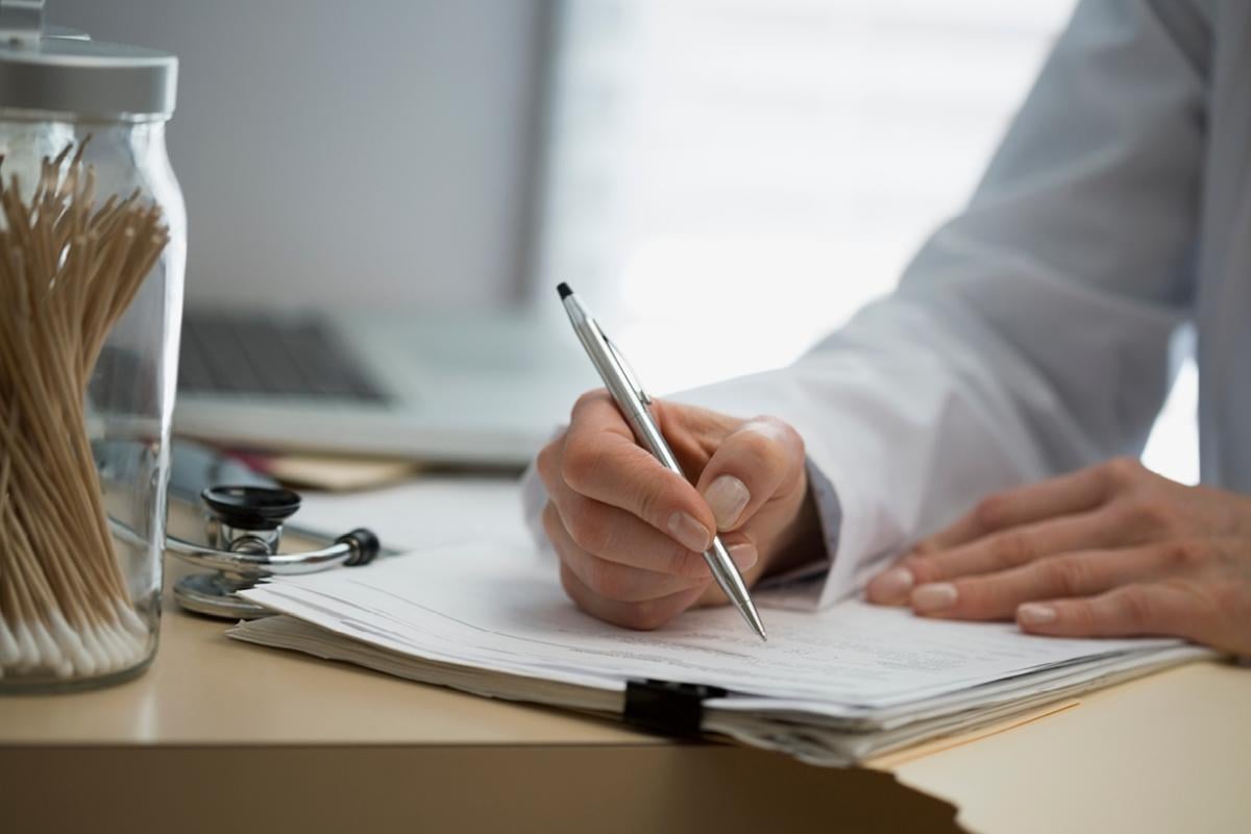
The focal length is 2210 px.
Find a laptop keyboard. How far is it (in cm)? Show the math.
Location: (270, 358)
Edges: (182, 345), (390, 398)
Size in pixels = sqrt((390 - 182)^2 + (398 - 345)^2) = 215 px
Actual size ≈ 12.1 cm
Depth = focal length * actual size / size in pixels = 2210 * 12.1 / 215 = 124.4 cm
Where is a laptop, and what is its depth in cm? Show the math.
Location: (381, 383)
Edges: (177, 379), (594, 383)
Size in pixels = sqrt((594 - 177)^2 + (383 - 379)^2) = 417 px
Actual size ≈ 23.0 cm
Depth = focal length * actual size / size in pixels = 2210 * 23.0 / 417 = 121.9 cm
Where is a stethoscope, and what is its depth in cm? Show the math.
Location: (249, 549)
Edges: (114, 532), (371, 532)
Size in pixels = 371 - 114 = 257 px
Actual size ≈ 9.2 cm
Depth = focal length * actual size / size in pixels = 2210 * 9.2 / 257 = 79.1 cm
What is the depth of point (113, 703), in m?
0.67
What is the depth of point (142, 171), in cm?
67.9
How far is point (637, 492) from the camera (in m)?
0.74
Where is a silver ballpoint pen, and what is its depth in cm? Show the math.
Location: (652, 437)
Edges: (562, 284), (764, 639)
Size in pixels = sqrt((764 - 562)^2 + (639 - 284)^2) = 408 px
Actual size ≈ 14.4 cm
Depth = focal length * actual size / size in pixels = 2210 * 14.4 / 408 = 78.0 cm
